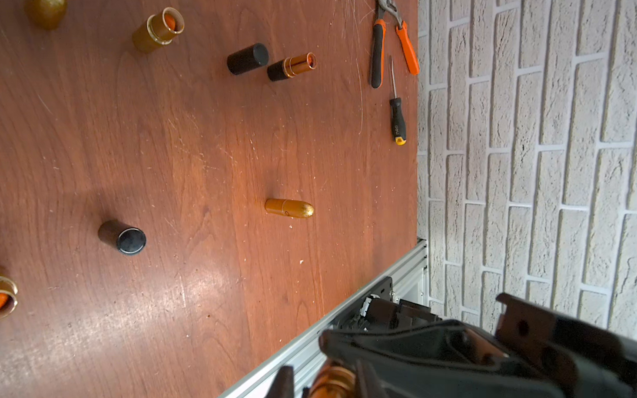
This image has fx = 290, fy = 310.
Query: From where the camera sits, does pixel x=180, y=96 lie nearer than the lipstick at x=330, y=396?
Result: No.
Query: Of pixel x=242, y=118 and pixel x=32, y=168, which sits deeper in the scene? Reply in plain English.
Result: Pixel x=242, y=118 sits farther back.
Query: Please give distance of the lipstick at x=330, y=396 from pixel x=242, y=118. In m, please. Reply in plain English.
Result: About 0.311 m.
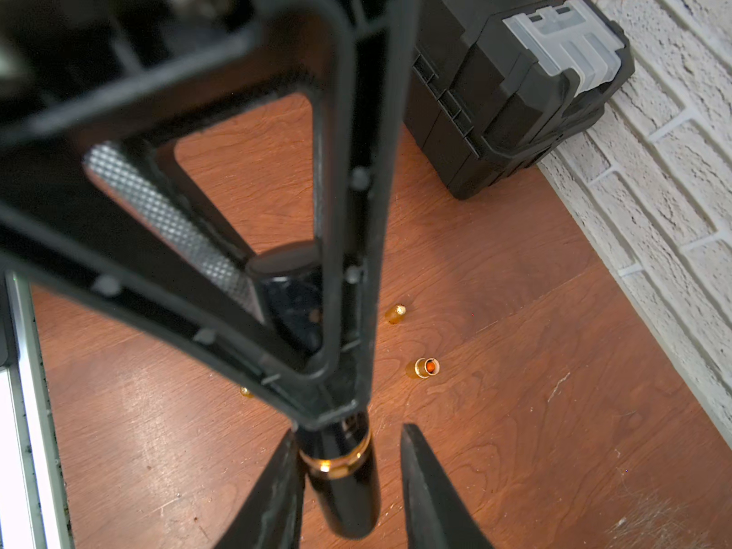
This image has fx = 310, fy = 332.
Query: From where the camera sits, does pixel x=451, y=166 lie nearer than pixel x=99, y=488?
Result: No.
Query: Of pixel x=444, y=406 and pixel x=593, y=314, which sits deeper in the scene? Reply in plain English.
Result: Pixel x=593, y=314 sits farther back.
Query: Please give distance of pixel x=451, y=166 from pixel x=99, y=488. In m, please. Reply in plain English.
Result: About 0.515 m.
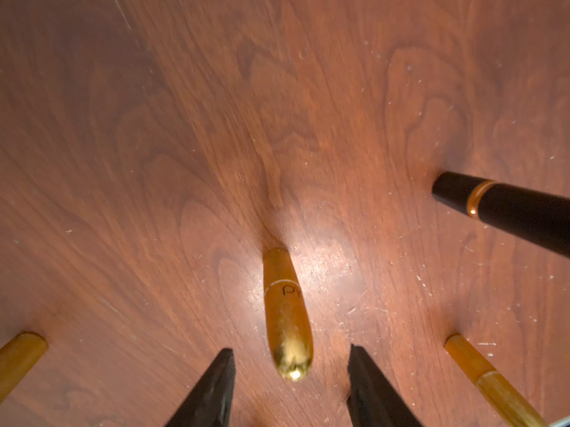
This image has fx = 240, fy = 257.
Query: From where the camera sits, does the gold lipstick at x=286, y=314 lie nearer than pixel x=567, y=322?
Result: Yes.
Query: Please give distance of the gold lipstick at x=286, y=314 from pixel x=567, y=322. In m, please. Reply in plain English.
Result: About 0.286 m.
